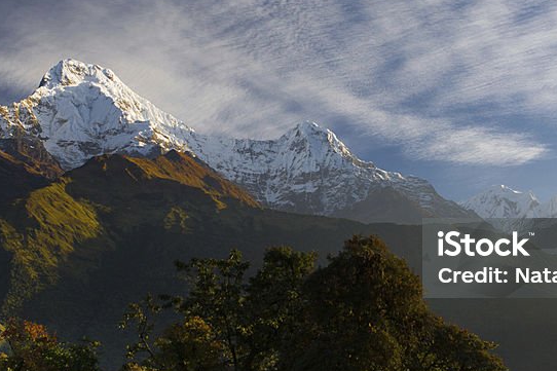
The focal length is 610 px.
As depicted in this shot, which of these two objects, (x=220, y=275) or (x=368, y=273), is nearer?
(x=368, y=273)

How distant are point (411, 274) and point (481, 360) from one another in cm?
571

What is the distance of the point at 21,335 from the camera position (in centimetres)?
4748

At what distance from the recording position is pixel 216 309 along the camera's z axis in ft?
112

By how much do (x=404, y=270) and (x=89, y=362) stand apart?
89.5 feet

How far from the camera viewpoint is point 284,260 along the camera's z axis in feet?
113

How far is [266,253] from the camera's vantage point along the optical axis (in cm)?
3521

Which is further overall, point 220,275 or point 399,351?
point 220,275

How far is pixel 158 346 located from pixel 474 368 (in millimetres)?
17225

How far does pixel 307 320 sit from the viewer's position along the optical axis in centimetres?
3029

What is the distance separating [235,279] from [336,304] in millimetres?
8775

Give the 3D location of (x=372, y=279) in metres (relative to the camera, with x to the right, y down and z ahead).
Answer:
(4.46, 4.46, 28.63)

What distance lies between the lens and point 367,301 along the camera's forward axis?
28433 millimetres

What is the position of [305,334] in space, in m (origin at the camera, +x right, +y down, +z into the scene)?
(1.38, 7.25, 29.85)

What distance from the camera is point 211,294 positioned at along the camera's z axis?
1372 inches

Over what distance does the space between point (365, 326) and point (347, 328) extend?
2.81 feet

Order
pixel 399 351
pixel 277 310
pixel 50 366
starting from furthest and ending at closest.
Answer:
pixel 50 366 → pixel 277 310 → pixel 399 351

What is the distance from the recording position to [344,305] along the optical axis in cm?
2852

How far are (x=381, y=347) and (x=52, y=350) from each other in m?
28.2

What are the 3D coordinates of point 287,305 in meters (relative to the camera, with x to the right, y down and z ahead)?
(0.54, 6.44, 32.76)

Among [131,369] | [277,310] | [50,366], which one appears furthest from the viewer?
[131,369]

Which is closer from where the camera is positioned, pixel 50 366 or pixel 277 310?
pixel 277 310

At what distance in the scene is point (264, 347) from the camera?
3370cm
